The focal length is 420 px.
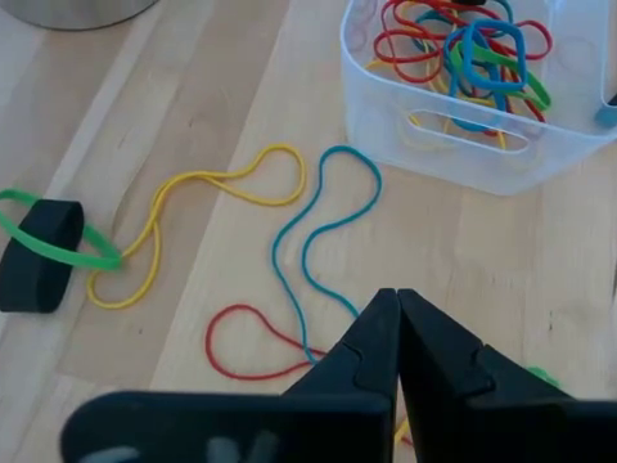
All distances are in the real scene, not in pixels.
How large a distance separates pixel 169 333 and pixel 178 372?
0.02m

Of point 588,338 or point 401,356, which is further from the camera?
point 588,338

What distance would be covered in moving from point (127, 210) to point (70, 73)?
10.4 cm

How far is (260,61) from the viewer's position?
10.96 inches

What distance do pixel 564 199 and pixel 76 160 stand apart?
0.29 meters

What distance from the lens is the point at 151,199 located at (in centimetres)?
24.7

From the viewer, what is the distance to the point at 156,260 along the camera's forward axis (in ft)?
0.77

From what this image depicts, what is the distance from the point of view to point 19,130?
0.26 meters

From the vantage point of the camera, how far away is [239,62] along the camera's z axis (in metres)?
0.28

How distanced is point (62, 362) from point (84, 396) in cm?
2.1

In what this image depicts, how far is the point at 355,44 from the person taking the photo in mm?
276

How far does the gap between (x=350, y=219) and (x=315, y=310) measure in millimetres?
56

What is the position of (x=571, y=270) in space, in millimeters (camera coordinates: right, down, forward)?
(154, 23, 230)

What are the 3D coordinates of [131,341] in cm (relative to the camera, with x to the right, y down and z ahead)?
(-9.0, 5.7, 22.1)

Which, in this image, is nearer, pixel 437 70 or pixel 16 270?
pixel 16 270

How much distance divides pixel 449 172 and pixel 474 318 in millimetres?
85

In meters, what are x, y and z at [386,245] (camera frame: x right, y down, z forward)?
(0.045, 0.008, 0.236)

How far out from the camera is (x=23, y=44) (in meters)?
0.28

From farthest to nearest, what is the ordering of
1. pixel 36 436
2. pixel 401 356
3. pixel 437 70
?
pixel 437 70, pixel 36 436, pixel 401 356

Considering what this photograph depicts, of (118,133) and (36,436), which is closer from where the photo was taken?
(36,436)

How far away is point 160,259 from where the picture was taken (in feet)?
0.77

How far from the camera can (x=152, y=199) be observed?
0.25m

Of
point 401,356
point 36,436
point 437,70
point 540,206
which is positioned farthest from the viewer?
point 437,70
